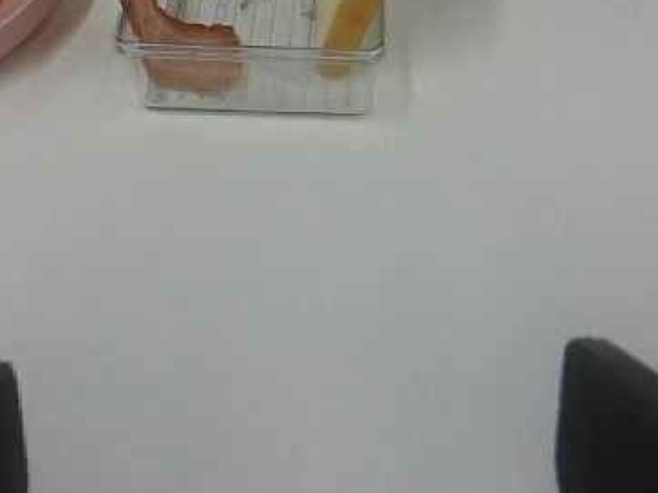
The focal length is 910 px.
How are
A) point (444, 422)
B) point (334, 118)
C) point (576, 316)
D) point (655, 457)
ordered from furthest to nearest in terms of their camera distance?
point (334, 118) > point (576, 316) > point (444, 422) > point (655, 457)

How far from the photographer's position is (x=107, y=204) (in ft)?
1.412

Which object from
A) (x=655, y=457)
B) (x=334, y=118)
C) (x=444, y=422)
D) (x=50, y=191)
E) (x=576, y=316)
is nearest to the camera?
(x=655, y=457)

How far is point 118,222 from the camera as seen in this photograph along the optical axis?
424 mm

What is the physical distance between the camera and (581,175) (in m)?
0.445

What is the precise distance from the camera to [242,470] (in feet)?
1.177

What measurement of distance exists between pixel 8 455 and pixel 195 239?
1.016ft

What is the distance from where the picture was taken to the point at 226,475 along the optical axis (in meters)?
0.357

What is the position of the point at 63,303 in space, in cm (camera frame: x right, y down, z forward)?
(-11.6, 2.5, 39.9)

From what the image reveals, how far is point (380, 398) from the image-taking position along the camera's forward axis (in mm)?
377

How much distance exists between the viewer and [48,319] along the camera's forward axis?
0.394 m

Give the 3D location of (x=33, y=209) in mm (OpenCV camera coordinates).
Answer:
(-140, -17, 428)

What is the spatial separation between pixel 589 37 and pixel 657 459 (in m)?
0.438

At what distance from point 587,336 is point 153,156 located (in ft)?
0.713

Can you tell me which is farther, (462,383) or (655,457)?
(462,383)

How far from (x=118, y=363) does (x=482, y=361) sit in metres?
0.151

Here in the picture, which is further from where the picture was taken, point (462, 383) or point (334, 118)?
point (334, 118)

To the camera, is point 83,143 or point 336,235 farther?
point 83,143

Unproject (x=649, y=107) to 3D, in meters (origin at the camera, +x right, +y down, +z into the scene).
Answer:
(0.162, -0.071, 0.471)

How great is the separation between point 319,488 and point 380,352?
0.205 ft

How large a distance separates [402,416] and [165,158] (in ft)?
0.565

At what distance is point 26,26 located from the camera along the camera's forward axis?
47.5cm

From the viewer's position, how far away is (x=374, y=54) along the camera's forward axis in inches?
17.12
